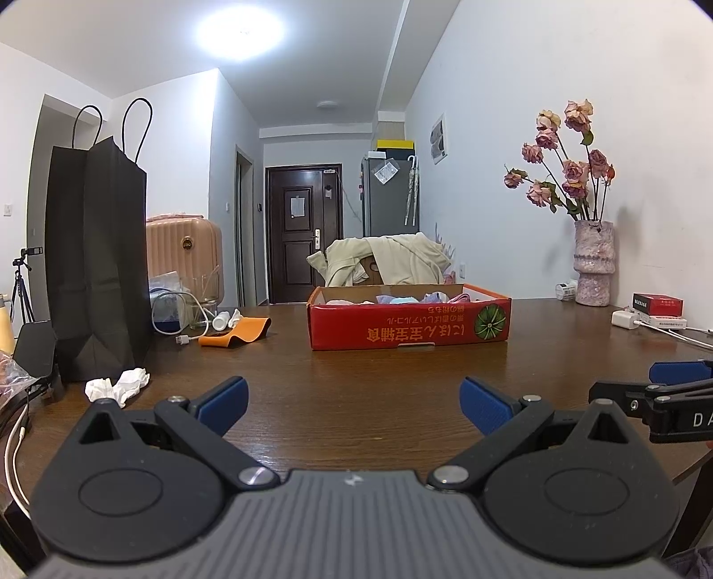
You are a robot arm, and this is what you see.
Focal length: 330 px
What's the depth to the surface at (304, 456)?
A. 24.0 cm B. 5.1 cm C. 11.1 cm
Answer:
A.
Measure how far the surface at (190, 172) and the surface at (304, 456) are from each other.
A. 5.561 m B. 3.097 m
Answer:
B.
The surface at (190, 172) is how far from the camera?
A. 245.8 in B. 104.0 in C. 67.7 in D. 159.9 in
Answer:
B.
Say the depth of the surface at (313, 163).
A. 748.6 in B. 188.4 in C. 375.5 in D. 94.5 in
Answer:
B.
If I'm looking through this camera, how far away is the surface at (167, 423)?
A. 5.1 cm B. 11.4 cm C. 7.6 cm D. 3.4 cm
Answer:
C.
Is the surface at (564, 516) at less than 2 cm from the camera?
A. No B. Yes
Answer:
A.
